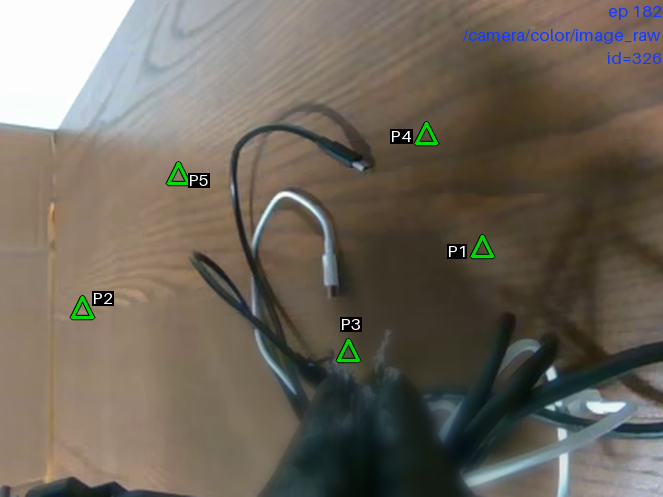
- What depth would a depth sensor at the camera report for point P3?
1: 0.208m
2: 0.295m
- 2: 0.295m
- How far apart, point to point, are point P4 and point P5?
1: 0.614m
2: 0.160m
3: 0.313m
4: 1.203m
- 3: 0.313m
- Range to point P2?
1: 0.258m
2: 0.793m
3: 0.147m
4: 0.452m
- 2: 0.793m
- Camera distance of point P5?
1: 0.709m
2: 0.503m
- 2: 0.503m
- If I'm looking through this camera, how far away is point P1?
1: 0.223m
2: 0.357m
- 1: 0.223m
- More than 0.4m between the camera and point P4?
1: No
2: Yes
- 1: No
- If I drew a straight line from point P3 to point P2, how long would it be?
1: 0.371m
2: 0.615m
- 2: 0.615m
